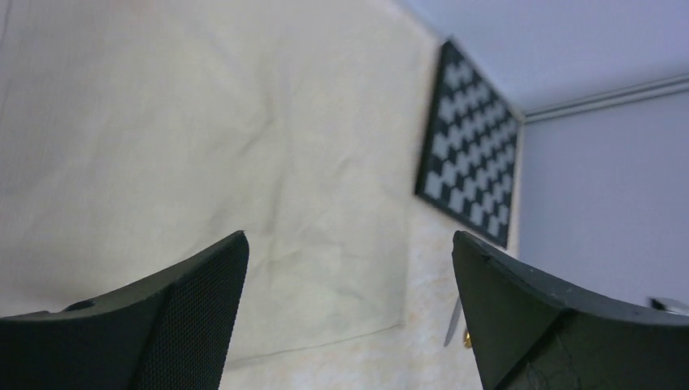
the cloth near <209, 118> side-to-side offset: 14 centimetres left
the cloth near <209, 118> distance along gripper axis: 21 centimetres
